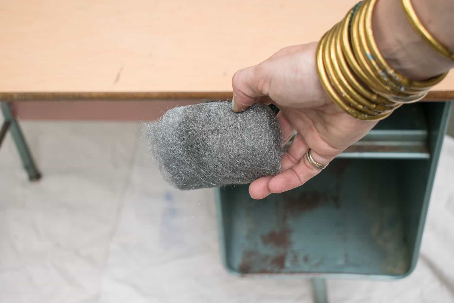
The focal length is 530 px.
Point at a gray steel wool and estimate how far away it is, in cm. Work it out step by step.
Pixel: (216, 145)
Endpoints: (151, 147), (281, 142)
Size in the image = sqrt((281 - 151)^2 + (147 - 142)^2) = 130 px
True size: about 9.0 cm
Distance from the camera = focal length * true size / size in the image = 530 * 9.0 / 130 = 36.7 cm
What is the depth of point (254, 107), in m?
0.369
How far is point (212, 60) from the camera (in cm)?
42.5
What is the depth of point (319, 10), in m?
0.457
